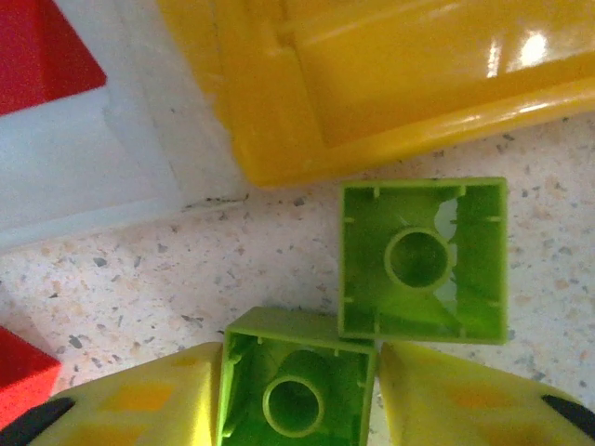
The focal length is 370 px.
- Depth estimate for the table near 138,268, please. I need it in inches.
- That's 4.2 in.
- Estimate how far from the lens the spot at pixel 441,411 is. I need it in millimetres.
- The camera is 61 mm from the spot at pixel 441,411.
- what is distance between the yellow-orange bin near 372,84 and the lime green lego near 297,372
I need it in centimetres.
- Just about 6.1 cm.
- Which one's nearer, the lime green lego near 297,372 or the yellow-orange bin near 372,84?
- It looks like the yellow-orange bin is nearer.
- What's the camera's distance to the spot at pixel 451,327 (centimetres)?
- Roughly 7.3 cm from the viewpoint.
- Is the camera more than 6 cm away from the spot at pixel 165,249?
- yes
